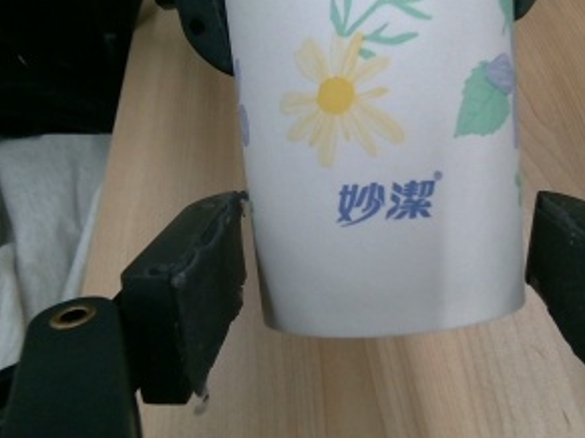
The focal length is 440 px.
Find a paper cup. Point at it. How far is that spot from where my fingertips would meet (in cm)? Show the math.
Where the fingertips would meet: pixel (385, 221), depth ≈ 11.2 cm
Paper cup: pixel (370, 37), depth ≈ 7.4 cm
Forward = object depth - fingertip depth = 7.4 - 11.2 = -3.8 cm
Right of the fingertips ≈ -0.5 cm
Down from the fingertips ≈ -3.4 cm
Distance = √(forward² + right² + down²) = √((-3.8)² + (-0.5)² + (-3.4)²) = 5.1 cm
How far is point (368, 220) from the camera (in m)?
0.092
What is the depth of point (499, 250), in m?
0.098
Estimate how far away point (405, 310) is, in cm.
9.3
